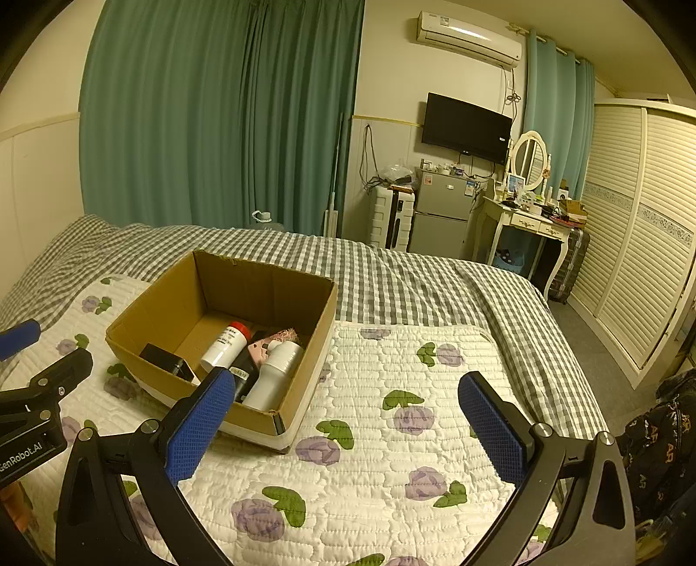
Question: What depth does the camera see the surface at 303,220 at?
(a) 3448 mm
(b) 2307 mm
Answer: (b) 2307 mm

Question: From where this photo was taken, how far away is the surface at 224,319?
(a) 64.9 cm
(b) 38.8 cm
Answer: (b) 38.8 cm

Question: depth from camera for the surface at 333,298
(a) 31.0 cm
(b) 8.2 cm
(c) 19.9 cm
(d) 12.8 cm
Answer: (a) 31.0 cm

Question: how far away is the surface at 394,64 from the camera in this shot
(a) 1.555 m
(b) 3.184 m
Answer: (a) 1.555 m

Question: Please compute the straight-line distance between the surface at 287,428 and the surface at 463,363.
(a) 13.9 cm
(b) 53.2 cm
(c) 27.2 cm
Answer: (c) 27.2 cm

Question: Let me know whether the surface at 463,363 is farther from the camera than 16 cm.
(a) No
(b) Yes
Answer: (b) Yes

